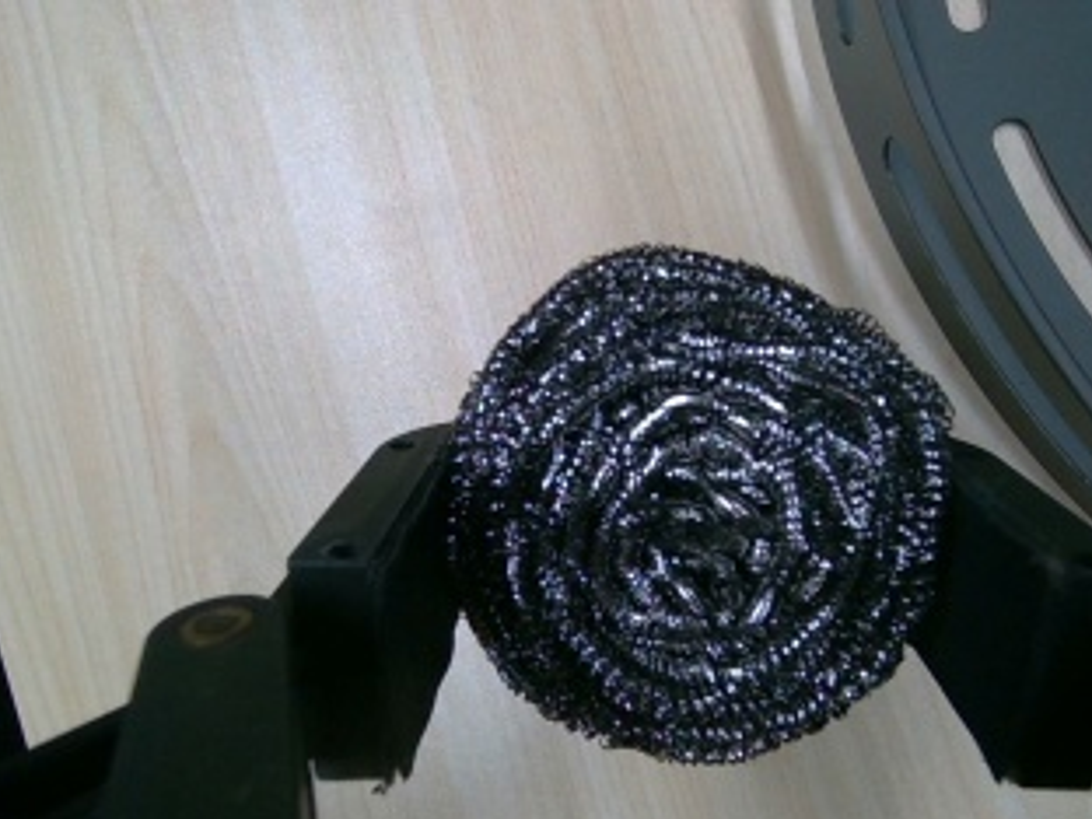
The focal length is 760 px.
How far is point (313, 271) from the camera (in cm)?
18.0
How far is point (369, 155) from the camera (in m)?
0.18
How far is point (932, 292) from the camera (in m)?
0.16
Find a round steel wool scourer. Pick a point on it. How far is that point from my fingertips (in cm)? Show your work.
Where the fingertips would meet: pixel (660, 463), depth ≈ 11.2 cm
Round steel wool scourer: pixel (701, 428), depth ≈ 6.6 cm
Ahead = object depth - fingertip depth = 6.6 - 11.2 = -4.6 cm
Right of the fingertips ≈ 0.0 cm
Down from the fingertips ≈ -0.6 cm
Distance = sqrt(ahead^2 + right^2 + down^2) = sqrt((-4.6)^2 + 0.0^2 + (-0.6)^2) = 4.6 cm
